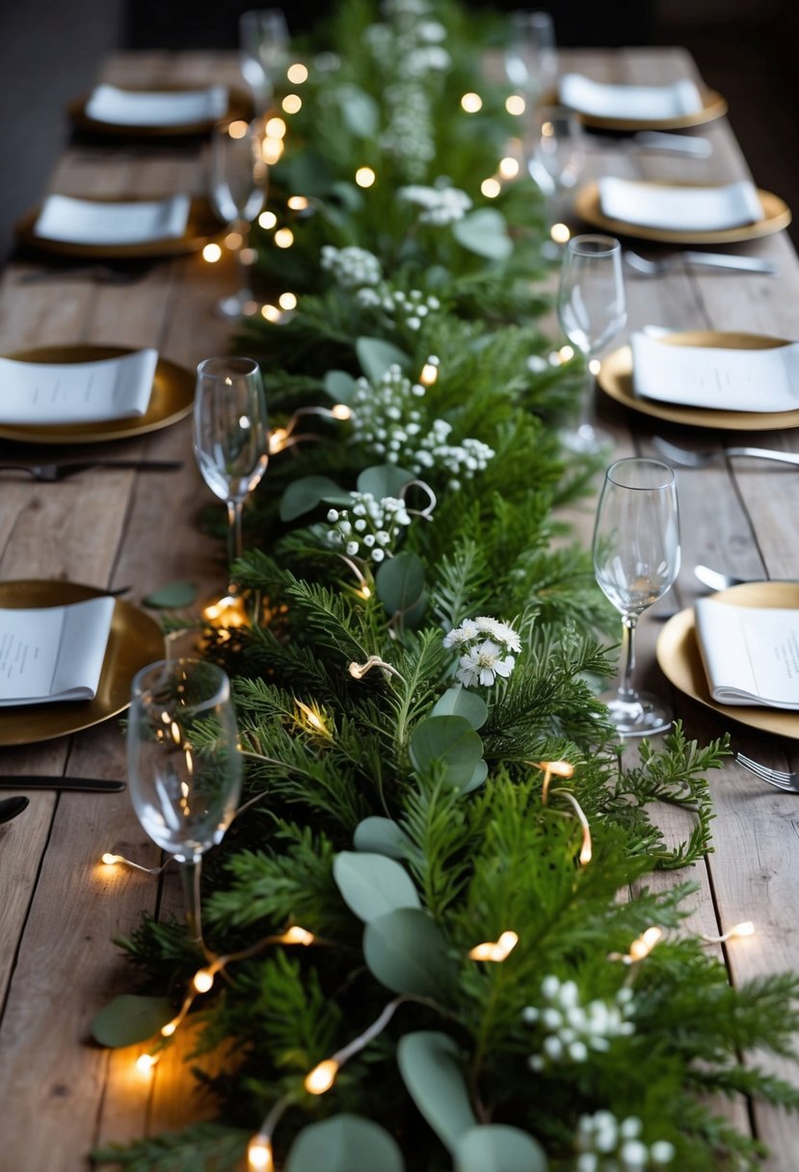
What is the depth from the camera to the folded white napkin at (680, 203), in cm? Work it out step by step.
Edge pixels: (600, 202), (761, 207)
Actual size parallel to the image plane ≈ 28.5 cm
Size in the image = √((761 - 600)² + (207 - 202)²) = 161 px
Focal length ≈ 1250 px
Depth = focal length · actual size / size in the image = 1250 · 28.5 / 161 = 221.3 cm
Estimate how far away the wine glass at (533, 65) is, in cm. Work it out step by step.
Edge pixels: (530, 12), (530, 107)
Actual size parallel to the image plane ≈ 20.1 cm
Size in the image = 107 - 12 = 95 px
Depth = focal length · actual size / size in the image = 1250 · 20.1 / 95 = 264.5 cm
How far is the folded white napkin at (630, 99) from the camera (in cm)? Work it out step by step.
Edge pixels: (558, 94), (703, 103)
Actual size parallel to the image plane ≈ 31.6 cm
Size in the image = √((703 - 558)² + (103 - 94)²) = 145 px
Depth = focal length · actual size / size in the image = 1250 · 31.6 / 145 = 272.4 cm
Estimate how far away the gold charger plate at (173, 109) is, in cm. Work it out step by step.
Edge pixels: (69, 111), (253, 111)
Actual size parallel to the image plane ≈ 38.8 cm
Size in the image = 253 - 69 = 184 px
Depth = focal length · actual size / size in the image = 1250 · 38.8 / 184 = 263.6 cm
